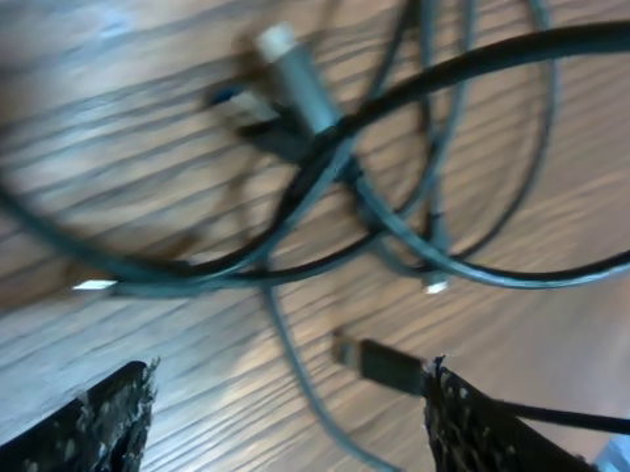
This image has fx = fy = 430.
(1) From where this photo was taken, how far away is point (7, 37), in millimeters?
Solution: approx. 81 mm
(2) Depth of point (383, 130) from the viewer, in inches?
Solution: approx. 6.0 in
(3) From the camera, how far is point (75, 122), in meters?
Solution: approx. 0.093 m
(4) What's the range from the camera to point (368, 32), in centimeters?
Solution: approx. 13.6 cm
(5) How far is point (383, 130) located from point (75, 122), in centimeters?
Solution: approx. 9.9 cm
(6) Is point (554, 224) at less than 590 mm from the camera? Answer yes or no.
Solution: yes
